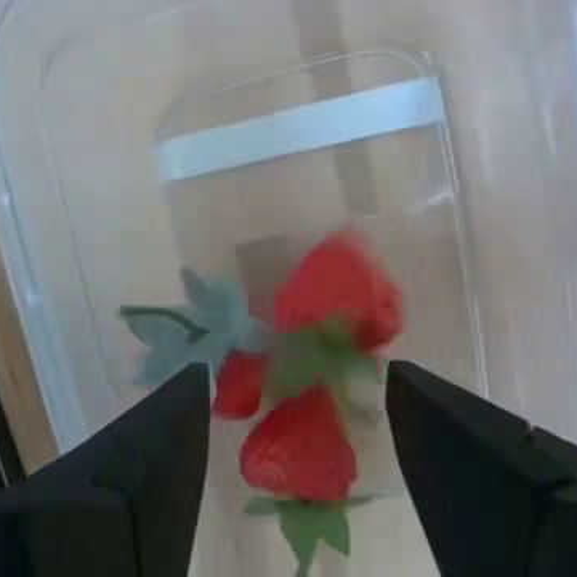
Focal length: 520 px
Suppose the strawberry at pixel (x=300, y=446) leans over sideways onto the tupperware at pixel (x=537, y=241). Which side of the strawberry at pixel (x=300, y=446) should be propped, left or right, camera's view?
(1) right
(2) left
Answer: 1
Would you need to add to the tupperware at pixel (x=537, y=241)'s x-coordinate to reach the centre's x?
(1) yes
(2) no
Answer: 2
